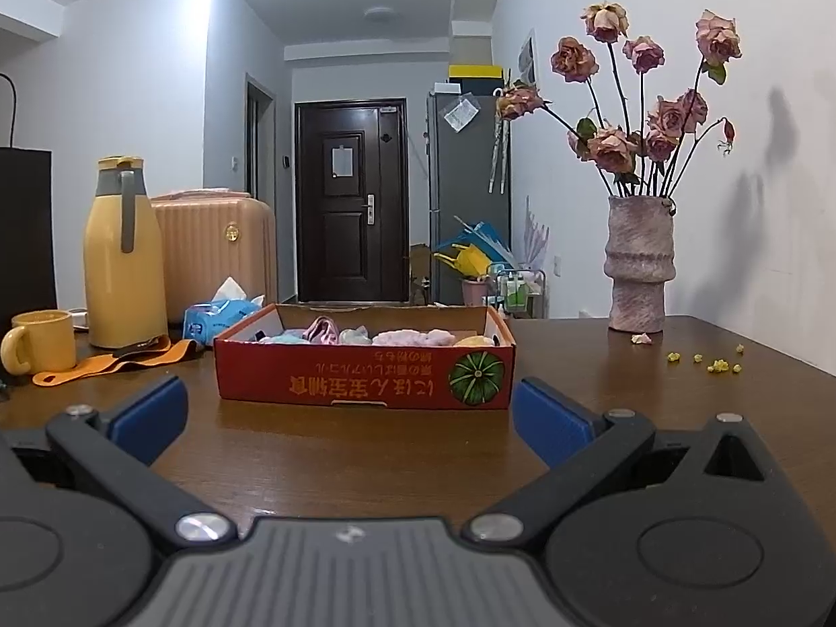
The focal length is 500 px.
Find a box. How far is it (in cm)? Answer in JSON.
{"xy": [453, 377], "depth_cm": 50.2}
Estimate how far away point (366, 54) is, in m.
4.78
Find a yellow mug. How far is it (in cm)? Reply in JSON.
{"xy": [39, 343], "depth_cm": 58.4}
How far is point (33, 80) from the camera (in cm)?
318.2
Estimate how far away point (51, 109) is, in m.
3.17
